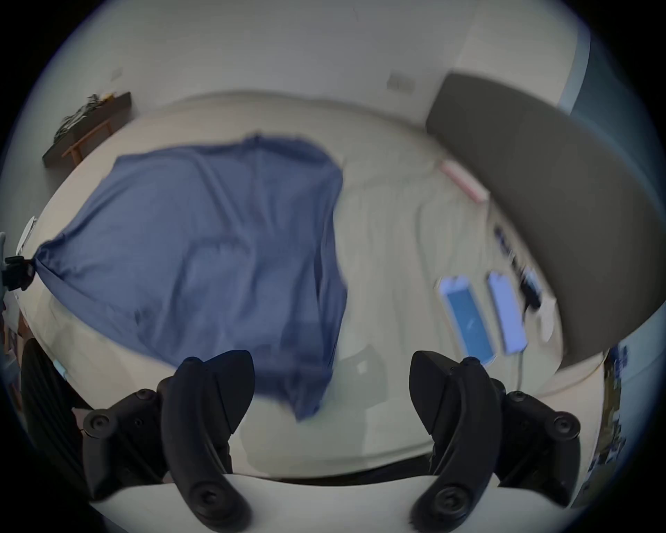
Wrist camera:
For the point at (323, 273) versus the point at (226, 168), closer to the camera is the point at (323, 273).
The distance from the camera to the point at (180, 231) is 0.234 metres.
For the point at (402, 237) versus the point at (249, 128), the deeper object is the point at (249, 128).
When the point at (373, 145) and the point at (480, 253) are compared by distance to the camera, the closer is the point at (480, 253).
